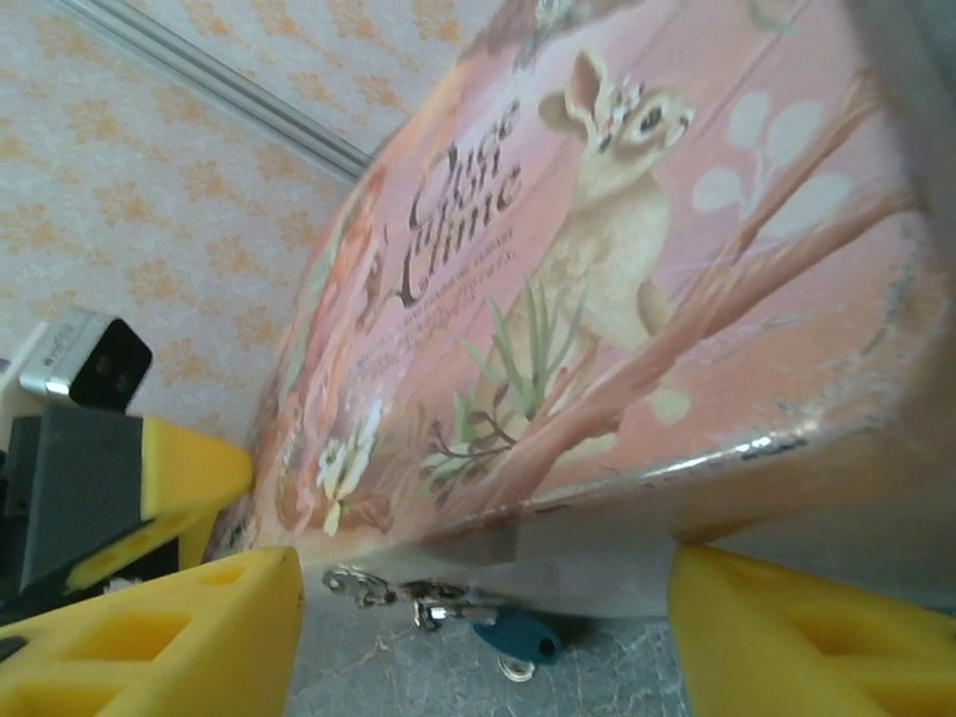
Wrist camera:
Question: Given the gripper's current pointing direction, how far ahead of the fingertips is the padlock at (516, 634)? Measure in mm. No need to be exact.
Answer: 44

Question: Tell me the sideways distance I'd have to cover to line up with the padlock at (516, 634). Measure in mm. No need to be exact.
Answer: right: 9

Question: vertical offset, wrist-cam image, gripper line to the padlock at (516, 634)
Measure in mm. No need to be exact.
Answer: down: 70

